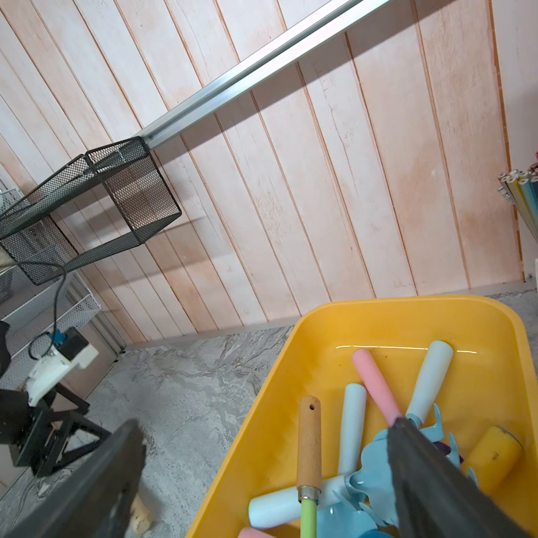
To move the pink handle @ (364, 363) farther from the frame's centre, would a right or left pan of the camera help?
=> Left
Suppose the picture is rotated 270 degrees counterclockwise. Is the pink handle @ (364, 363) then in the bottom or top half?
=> Bottom
